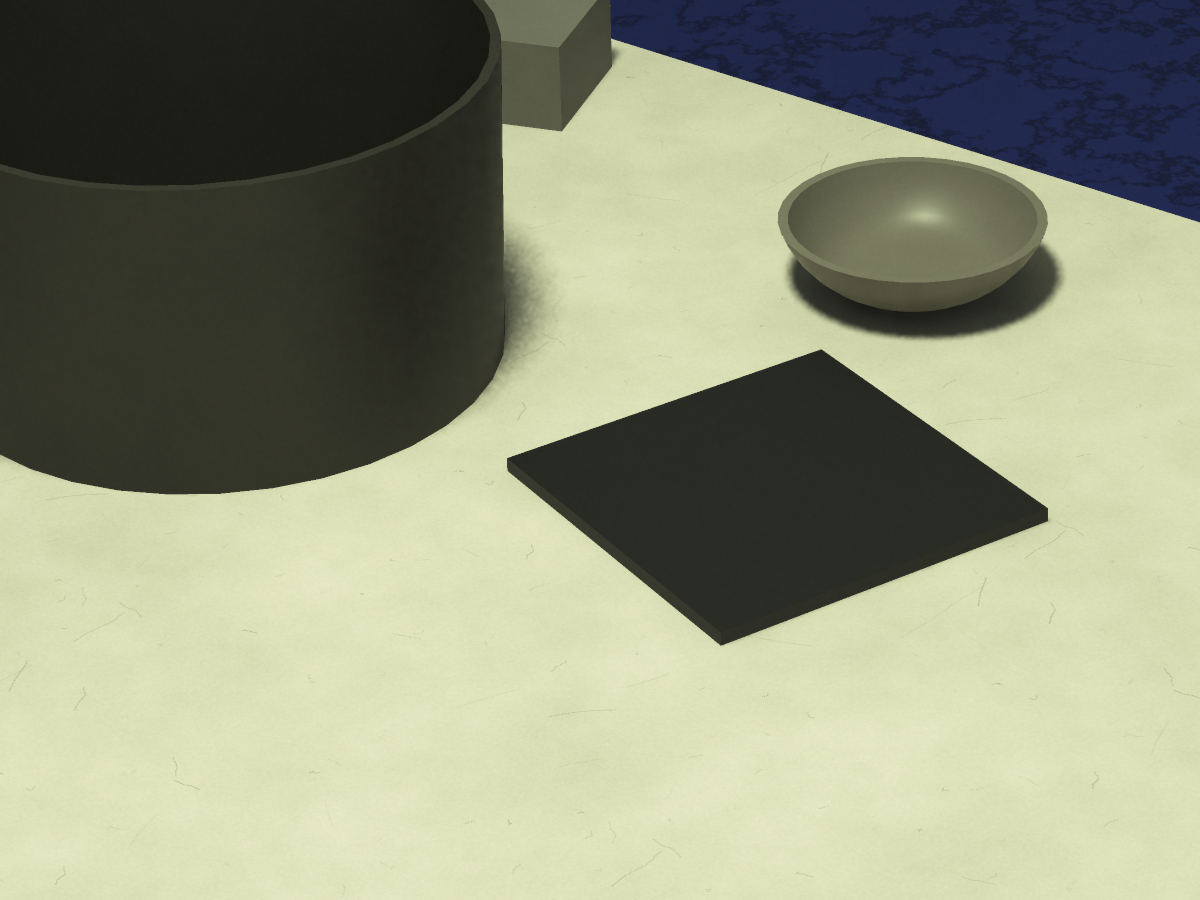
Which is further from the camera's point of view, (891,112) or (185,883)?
(891,112)

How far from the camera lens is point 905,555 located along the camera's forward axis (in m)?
1.08

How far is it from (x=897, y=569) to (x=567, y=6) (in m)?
0.31

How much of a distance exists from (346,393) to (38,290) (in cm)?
8.8

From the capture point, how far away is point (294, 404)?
1112 mm

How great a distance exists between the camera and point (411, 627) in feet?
3.48

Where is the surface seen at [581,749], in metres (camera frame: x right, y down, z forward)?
(-0.005, 0.074, 1.013)

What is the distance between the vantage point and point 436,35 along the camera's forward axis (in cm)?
119.6

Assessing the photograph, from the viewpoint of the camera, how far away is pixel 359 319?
43.61 inches

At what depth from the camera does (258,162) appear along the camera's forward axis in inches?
49.23

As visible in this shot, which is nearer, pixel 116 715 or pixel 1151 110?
pixel 116 715

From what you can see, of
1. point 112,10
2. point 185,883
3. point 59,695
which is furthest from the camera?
point 112,10

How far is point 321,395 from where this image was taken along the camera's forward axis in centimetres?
111.4

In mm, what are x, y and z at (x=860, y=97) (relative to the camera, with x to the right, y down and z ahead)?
(207, -281, 3253)

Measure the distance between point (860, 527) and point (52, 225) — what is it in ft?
0.75

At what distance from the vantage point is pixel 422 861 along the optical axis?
3.198 ft
